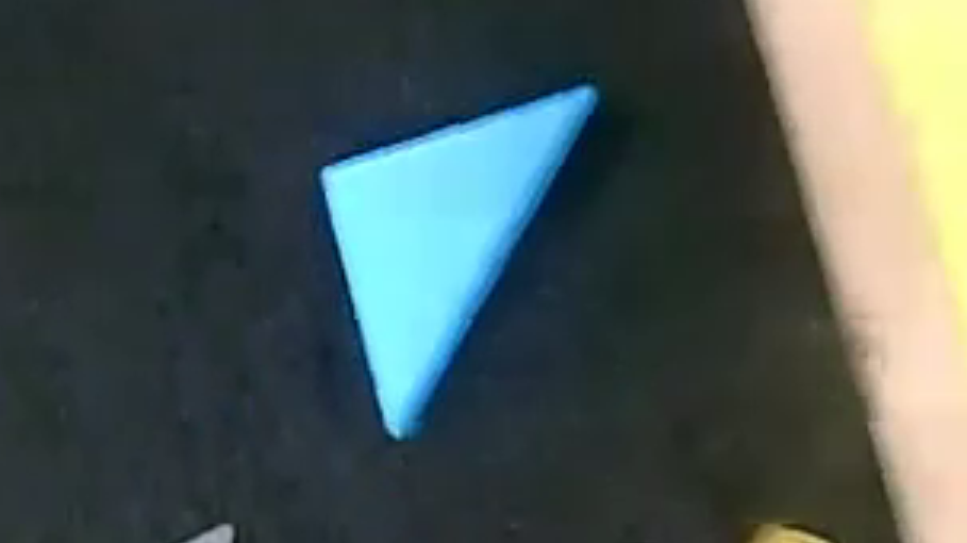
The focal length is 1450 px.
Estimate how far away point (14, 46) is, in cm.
18.1
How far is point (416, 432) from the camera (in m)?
0.18
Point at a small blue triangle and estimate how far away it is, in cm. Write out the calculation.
Position in the image: (445, 244)
Opposite edges: (326, 166), (506, 269)
Span in the image = √((506 - 326)² + (269 - 166)²) = 207 px
Actual span ≈ 2.4 cm
Depth = focal length · actual span / span in the image = 1450 · 2.4 / 207 = 16.8 cm
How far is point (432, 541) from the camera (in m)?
0.18
